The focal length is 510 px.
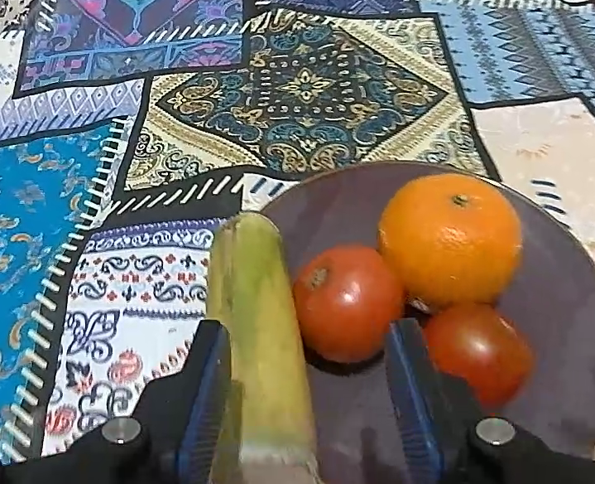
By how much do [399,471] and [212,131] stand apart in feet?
0.75

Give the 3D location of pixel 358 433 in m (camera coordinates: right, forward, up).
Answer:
(0.024, 0.197, -0.078)

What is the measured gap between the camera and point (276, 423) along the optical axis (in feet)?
0.48

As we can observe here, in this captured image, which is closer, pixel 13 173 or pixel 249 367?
pixel 249 367

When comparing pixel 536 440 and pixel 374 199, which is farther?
pixel 374 199

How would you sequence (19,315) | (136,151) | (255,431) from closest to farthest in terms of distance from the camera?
(255,431) → (19,315) → (136,151)

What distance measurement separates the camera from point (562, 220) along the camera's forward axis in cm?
27.0

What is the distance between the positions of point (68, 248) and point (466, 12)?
36.8 centimetres

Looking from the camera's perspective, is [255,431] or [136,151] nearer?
[255,431]

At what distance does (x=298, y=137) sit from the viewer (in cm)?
30.8

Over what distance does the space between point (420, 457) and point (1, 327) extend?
8.94 inches

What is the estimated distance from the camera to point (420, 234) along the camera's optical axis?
210 mm

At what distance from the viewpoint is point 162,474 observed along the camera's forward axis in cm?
7.4

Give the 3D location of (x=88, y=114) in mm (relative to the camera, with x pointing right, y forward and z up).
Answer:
(-160, 357, 95)

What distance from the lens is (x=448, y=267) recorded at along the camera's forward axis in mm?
204

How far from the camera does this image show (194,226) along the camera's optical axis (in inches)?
10.13

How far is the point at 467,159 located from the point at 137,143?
0.719 feet

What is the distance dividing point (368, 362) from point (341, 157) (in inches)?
5.20

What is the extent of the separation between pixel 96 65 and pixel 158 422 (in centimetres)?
36.6

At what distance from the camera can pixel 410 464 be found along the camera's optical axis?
0.277 feet

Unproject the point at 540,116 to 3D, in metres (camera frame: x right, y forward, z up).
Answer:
(0.175, 0.329, 0.088)

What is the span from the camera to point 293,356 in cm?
17.2

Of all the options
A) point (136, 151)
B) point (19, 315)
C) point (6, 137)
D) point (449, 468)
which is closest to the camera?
point (449, 468)
